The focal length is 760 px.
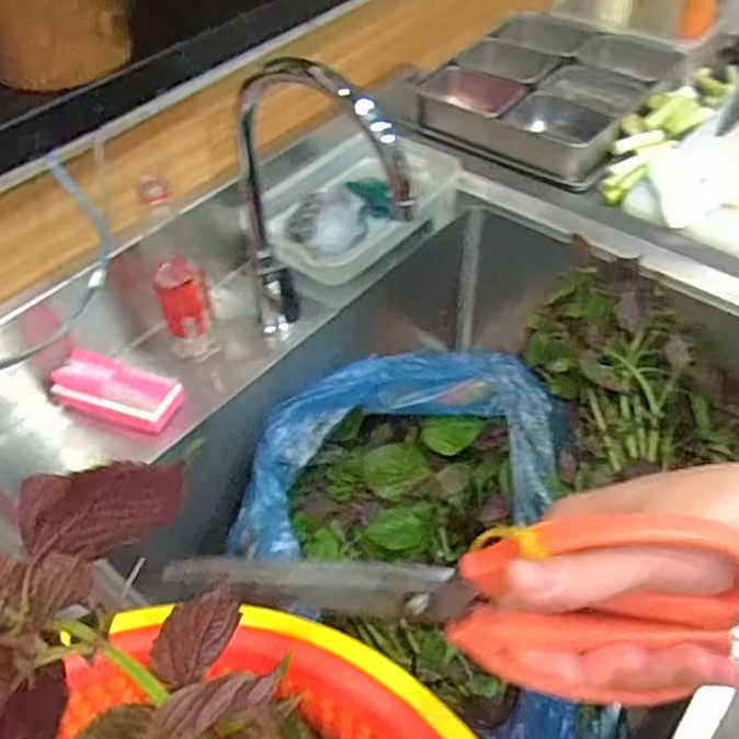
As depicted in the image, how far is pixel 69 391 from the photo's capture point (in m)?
0.78

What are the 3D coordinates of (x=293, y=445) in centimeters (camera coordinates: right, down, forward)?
(-8.4, 8.4, 83.7)

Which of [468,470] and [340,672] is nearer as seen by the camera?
[340,672]

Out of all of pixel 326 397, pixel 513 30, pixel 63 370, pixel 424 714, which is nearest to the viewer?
pixel 424 714

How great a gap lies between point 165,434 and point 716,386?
0.65 m

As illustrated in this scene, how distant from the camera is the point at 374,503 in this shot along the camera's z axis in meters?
0.93

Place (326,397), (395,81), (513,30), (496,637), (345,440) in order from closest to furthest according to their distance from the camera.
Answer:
(496,637), (326,397), (345,440), (395,81), (513,30)

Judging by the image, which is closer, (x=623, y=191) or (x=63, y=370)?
(x=63, y=370)

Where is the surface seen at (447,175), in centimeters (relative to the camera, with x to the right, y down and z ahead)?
(10.5, -25.9, 101.6)

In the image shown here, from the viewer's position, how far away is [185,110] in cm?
79.4

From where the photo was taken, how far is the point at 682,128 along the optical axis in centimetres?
107.1

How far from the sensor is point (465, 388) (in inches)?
36.17

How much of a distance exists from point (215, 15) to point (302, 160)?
65.6 cm

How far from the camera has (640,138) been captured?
1034 mm

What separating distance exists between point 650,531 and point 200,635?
15.7 cm

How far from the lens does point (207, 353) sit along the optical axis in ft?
2.78

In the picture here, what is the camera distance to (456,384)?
92.0 centimetres

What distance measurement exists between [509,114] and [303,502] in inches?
24.72

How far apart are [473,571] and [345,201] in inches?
29.55

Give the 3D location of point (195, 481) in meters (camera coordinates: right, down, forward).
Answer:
(-0.203, 0.131, 0.887)

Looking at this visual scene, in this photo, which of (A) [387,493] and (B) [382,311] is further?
(B) [382,311]

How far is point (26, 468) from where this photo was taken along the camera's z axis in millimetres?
813

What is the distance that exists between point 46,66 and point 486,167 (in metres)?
0.58
